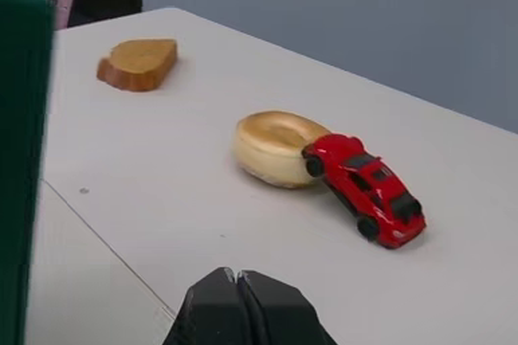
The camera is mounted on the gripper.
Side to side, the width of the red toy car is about 1.4 in.
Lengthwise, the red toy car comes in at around 3.5 in.
